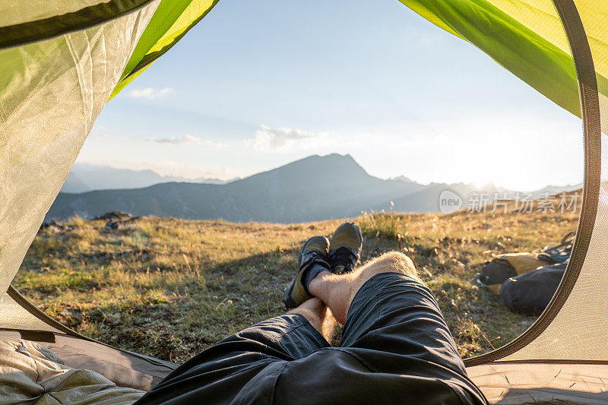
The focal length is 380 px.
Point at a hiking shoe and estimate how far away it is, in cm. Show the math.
Location: (307, 270)
Endpoints: (289, 308), (323, 236)
Size in the image = sqrt((323 - 289)^2 + (308 - 236)^2) = 80 px
Physical size: about 27.0 cm
Distance from the camera = focal length * physical size / size in the image = 380 * 27.0 / 80 = 128.2 cm
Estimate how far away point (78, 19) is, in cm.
53.3
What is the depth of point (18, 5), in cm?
50.5
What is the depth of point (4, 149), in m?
0.575
